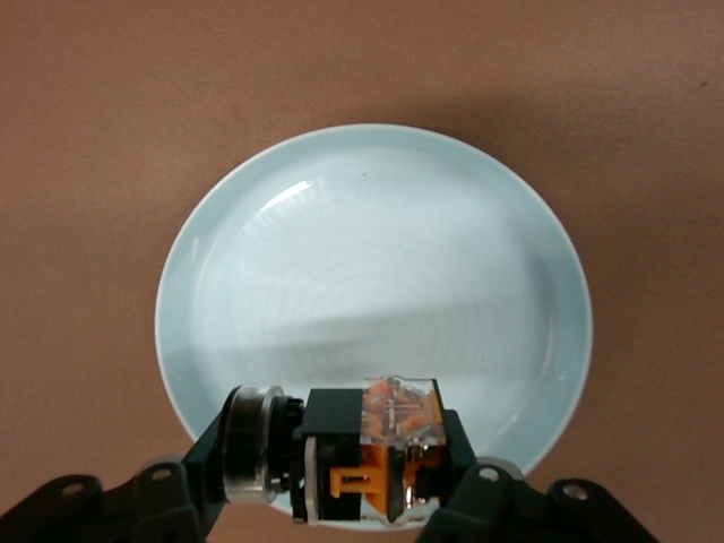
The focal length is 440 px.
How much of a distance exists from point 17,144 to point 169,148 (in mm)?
67

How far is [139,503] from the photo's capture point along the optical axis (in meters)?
0.10

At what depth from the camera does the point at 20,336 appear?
213 mm

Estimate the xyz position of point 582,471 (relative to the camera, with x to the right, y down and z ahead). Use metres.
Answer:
(0.111, 0.100, 0.223)

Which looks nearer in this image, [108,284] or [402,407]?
[402,407]

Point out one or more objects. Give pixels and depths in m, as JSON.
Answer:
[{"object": "light blue plate", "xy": [375, 260], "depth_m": 0.193}, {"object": "orange switch", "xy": [379, 451], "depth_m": 0.118}]

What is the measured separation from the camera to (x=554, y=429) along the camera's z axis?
7.58 inches

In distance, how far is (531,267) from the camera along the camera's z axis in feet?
0.61

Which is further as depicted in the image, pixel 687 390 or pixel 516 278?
pixel 687 390

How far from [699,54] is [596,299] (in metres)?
0.10

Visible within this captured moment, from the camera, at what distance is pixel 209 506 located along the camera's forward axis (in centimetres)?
12.3

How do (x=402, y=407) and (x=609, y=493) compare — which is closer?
(x=609, y=493)

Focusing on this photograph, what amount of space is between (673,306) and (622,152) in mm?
75

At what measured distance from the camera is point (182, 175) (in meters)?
0.19

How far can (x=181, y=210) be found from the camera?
0.19m

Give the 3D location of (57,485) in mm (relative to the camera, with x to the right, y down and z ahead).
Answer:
(-72, 49, 102)

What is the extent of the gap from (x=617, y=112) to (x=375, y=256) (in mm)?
116

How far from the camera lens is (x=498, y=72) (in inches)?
6.92
